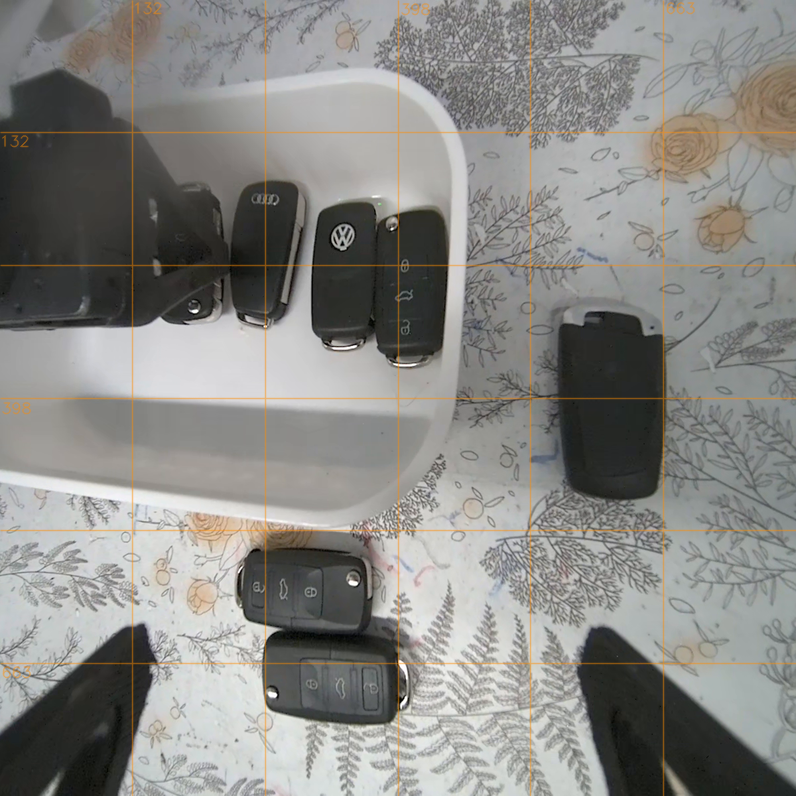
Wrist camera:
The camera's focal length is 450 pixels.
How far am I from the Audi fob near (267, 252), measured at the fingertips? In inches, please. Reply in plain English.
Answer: The Audi fob near (267, 252) is 7.3 in away.
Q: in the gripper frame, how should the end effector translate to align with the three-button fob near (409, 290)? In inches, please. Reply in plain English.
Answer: The offset is 0.8 in to the right and 1.5 in up.
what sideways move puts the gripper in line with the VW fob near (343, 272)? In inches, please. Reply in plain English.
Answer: About 0.5 in to the left.
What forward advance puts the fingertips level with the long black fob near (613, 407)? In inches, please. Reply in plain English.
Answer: The long black fob near (613, 407): 3.9 in.
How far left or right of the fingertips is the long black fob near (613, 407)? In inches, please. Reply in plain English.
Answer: 3.9 in to the right or so.
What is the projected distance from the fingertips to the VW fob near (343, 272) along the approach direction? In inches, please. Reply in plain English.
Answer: About 6.1 in.
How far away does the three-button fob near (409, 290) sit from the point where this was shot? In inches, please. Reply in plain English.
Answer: Looks like 8.1 in.
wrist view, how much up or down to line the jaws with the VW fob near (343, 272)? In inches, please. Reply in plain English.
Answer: Shift 1.7 in up to line up.
